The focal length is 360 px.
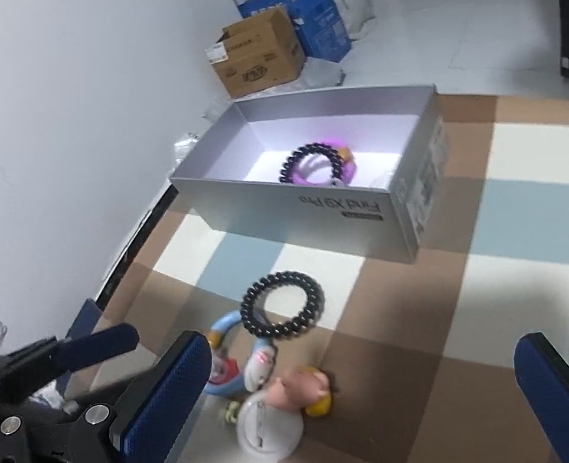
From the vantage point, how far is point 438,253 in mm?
197

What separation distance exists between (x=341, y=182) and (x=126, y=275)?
0.23m

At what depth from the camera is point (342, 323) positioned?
200 millimetres

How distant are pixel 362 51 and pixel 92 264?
1.26m

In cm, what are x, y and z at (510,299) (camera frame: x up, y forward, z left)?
(-3.6, 15.8, -11.4)

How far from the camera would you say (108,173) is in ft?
3.27

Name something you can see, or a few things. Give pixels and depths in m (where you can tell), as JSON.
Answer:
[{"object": "white round pendant", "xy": [270, 430], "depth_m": 0.176}, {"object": "black bead bracelet", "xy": [311, 165]}, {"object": "grey box", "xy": [308, 200], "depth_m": 0.198}, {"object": "pink figure charm", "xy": [305, 389], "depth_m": 0.163}]

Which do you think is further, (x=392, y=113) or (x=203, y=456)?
(x=392, y=113)

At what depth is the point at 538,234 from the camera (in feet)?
0.56

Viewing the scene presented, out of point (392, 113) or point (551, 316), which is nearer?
point (551, 316)

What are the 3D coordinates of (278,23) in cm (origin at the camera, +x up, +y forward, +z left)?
(65.6, 102.6, 4.8)

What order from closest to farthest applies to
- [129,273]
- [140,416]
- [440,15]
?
1. [140,416]
2. [129,273]
3. [440,15]

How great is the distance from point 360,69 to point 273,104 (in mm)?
1116

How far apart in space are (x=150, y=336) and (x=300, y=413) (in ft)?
0.48

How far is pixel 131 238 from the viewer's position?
108.4 centimetres

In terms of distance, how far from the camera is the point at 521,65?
34.57 inches

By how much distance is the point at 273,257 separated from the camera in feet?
0.84

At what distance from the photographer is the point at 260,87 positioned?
1.15m
